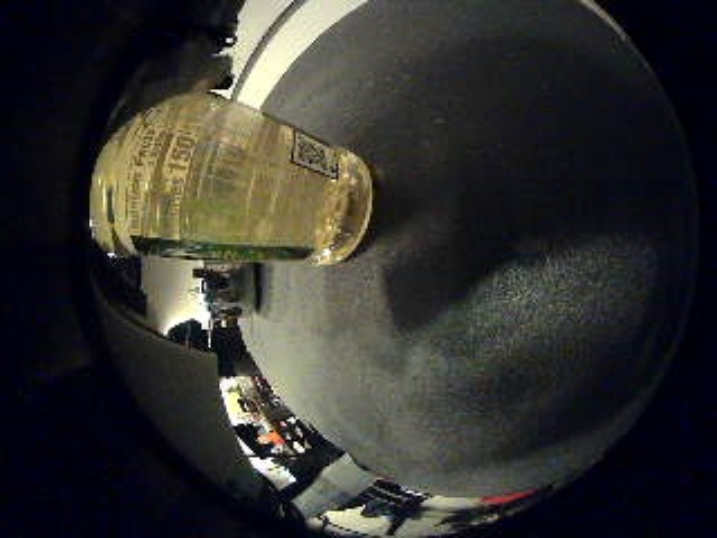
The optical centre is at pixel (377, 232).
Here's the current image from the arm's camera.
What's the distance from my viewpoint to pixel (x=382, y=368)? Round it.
8 centimetres
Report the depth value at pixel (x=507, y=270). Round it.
6 centimetres
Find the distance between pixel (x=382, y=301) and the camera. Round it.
9 centimetres
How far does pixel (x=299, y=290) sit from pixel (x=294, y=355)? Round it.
8 centimetres
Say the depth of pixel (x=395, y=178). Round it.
9 centimetres
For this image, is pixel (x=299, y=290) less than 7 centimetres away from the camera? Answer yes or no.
No
